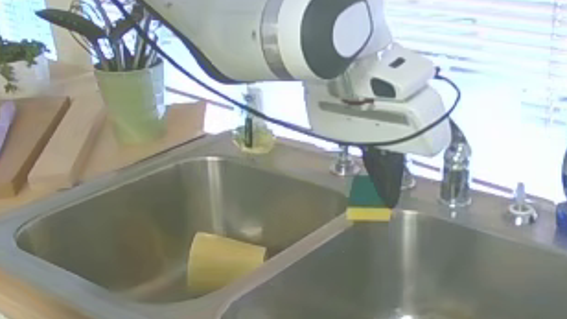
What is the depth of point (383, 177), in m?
0.89
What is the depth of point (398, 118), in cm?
80.5
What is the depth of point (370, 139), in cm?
85.2
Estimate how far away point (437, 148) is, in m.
0.80
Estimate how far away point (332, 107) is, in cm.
87.3
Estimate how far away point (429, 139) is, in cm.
78.6
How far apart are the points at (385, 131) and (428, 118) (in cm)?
6.6
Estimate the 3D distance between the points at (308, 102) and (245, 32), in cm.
20.4
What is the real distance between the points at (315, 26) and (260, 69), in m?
0.08
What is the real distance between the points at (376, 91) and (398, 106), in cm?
2.8
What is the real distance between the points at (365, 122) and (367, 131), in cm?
1.2
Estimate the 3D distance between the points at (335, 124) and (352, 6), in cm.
21.0
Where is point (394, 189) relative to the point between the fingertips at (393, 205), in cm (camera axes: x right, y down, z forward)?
0.2, -2.1, -2.6
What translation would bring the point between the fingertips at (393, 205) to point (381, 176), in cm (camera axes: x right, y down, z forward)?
-1.5, -3.7, -3.7
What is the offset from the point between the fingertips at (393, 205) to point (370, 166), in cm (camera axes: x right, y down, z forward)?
-2.8, -4.8, -3.2
